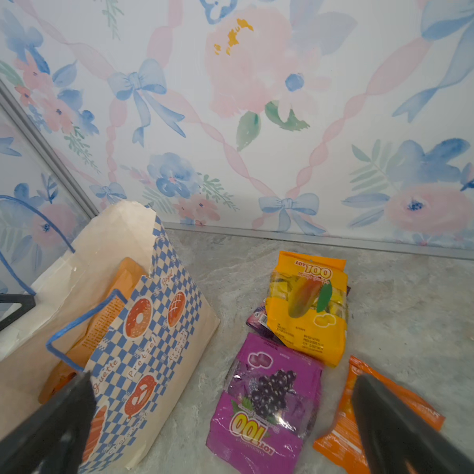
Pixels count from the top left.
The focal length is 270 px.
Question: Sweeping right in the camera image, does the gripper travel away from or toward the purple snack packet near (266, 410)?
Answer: toward

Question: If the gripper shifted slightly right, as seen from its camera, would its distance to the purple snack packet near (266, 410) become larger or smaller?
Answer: smaller

